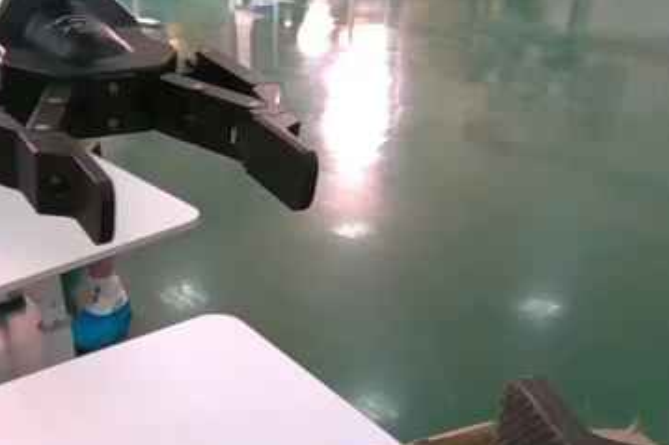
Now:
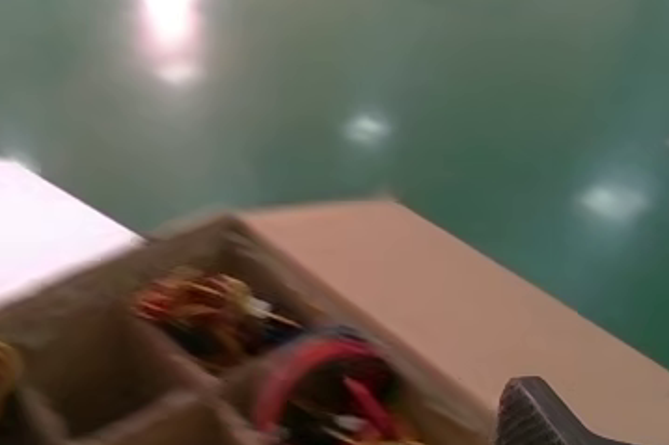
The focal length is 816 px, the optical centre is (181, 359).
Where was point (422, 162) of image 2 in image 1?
[608, 357]
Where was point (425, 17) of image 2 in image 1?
[620, 213]
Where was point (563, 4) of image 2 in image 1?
out of view
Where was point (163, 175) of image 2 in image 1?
[345, 334]
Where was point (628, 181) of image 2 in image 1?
out of view
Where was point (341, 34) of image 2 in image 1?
[532, 220]
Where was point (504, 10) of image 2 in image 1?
out of view
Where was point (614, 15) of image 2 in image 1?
out of view
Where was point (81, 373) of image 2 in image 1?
out of view
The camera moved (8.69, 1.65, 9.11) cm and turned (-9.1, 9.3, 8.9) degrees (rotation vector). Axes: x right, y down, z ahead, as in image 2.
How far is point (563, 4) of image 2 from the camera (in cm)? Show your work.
Same point in image 1: out of view, so can't triangulate
Estimated depth ≈ 258.5 cm
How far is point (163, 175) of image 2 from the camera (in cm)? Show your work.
Same point in image 1: (345, 334)
Lens distortion: small
Corrected for the turn = (345, 334) rotated by (9.1, -9.3, -8.9) degrees = (197, 189)
Shift in x = 197 - 163 = 34 px
Pixels from centre = 197 - 181 = 16 px
Depth = (focal length · move right - pixels from centre · move ahead) / shift = (816 · 8.69 - 16 · 9.11) / 34 = (7091.04 - 145.76) / 34 = 6945.28 / 34 = 204.3 cm
